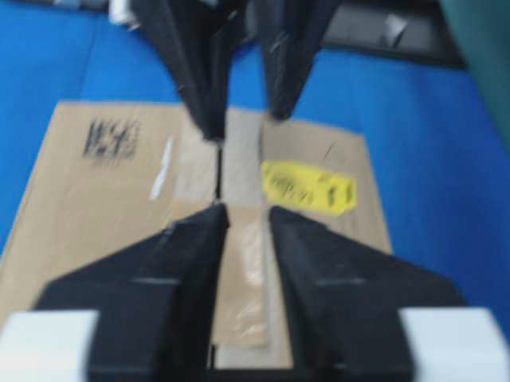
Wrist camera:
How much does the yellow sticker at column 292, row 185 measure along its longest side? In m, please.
Best guess, 0.061 metres.
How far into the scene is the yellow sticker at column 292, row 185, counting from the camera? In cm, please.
Around 31.7 centimetres.
